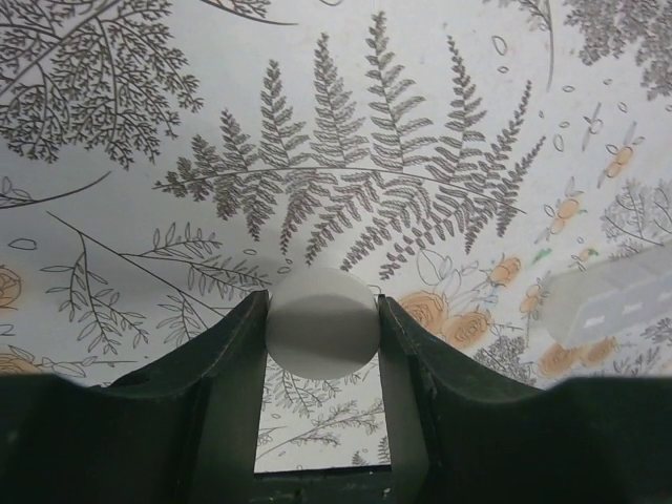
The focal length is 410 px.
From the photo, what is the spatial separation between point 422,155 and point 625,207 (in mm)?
142

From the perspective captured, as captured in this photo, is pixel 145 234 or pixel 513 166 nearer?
pixel 145 234

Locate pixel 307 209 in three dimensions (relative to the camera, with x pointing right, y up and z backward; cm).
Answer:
(-0.8, 1.7, -15.5)

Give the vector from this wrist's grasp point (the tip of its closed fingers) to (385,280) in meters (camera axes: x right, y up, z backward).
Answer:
(0.028, 0.007, -0.039)

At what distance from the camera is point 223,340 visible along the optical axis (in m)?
0.10

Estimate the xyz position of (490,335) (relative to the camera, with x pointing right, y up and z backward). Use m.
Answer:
(0.096, -0.047, -0.241)

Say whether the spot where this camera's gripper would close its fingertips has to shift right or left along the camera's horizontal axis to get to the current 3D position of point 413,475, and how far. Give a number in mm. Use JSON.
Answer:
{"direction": "right", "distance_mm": 19}

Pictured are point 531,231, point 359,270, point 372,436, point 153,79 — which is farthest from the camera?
point 372,436

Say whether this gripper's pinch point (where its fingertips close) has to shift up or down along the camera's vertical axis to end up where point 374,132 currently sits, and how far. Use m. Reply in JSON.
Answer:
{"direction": "up", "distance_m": 0.062}

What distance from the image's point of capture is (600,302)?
0.721ft

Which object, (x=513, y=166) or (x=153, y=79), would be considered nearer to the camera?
(x=153, y=79)

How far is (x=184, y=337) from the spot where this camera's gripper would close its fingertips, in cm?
6.0

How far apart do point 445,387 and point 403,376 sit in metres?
0.03

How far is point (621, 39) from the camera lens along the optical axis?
166 millimetres

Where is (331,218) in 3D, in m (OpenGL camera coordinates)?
(0.001, 0.014, -0.161)

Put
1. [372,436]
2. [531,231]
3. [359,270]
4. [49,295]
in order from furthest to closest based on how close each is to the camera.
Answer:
[372,436] → [531,231] → [359,270] → [49,295]

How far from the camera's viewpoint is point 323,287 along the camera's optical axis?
0.13m

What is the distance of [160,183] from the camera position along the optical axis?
13.1 centimetres

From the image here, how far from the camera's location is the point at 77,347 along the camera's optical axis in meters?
0.15

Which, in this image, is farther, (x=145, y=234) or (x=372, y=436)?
(x=372, y=436)

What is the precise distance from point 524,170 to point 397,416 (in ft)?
0.43

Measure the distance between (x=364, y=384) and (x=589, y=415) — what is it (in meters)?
0.20

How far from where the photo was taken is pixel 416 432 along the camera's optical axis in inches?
3.29

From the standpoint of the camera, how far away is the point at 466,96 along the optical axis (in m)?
0.15

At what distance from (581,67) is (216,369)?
0.593 feet

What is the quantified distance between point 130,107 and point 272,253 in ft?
0.23

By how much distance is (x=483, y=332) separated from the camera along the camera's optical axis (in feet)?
0.77
